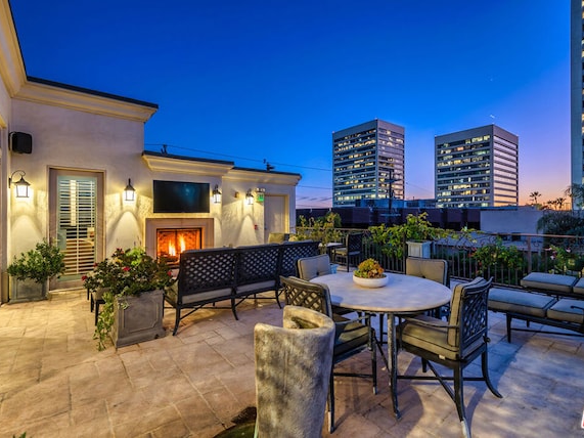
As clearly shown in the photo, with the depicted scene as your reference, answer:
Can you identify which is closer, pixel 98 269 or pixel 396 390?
pixel 396 390

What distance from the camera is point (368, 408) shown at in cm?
199

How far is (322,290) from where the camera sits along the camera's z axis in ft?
6.42

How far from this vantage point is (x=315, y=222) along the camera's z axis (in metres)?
8.23

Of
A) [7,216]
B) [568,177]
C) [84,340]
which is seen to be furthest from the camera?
[568,177]

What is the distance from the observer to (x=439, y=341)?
1.99m

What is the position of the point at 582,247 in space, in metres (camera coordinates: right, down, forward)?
(4.88, 0.47, 4.62)

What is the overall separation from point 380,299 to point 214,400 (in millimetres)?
1443

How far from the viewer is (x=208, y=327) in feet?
11.7

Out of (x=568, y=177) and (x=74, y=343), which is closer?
(x=74, y=343)

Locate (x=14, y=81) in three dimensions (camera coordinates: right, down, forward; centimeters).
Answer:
(-424, -211, 460)

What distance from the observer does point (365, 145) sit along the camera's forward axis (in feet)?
202

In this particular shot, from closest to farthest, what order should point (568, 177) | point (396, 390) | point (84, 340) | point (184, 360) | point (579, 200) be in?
point (396, 390) → point (184, 360) → point (84, 340) → point (579, 200) → point (568, 177)

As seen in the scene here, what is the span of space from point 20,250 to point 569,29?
64.4 m

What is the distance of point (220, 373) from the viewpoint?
2504mm

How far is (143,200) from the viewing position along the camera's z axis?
6.28 meters

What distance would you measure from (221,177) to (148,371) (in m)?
5.44

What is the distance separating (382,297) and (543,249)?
427 cm

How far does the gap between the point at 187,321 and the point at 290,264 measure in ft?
5.50

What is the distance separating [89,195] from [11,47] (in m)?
2.51

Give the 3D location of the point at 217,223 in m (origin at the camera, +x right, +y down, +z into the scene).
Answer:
(-1.85, 0.11, 7.29)

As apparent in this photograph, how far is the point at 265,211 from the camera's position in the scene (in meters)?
9.09

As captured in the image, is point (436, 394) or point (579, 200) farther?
point (579, 200)
